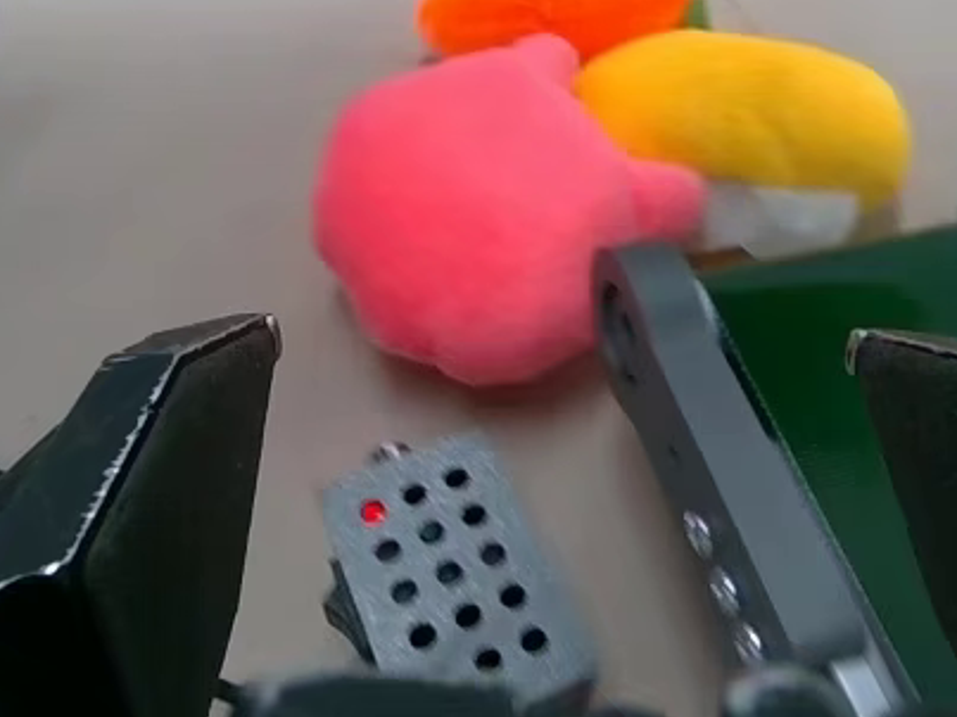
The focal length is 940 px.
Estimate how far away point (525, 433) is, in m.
0.25
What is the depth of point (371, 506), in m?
0.21
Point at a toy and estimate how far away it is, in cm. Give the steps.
Pixel: (473, 191)
Endpoints: (365, 326), (584, 112)
Span in the image = √((584 − 365)² + (326 − 112)²) = 306 px
Actual span ≈ 8.2 cm
Depth = focal length × actual span ÷ span in the image = 940 × 8.2 ÷ 306 = 25.2 cm
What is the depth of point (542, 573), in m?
0.20
